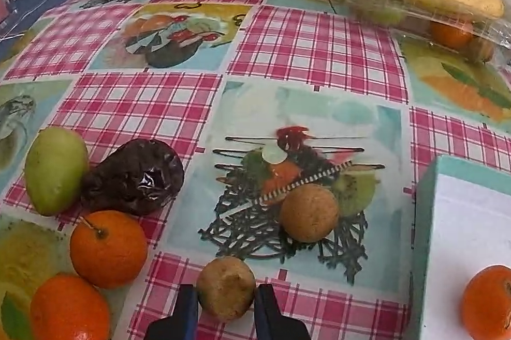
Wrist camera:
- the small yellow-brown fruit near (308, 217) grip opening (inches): 1
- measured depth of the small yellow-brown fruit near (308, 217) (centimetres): 13
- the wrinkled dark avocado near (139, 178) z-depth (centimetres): 14
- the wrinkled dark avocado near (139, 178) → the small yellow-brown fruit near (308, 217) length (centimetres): 8
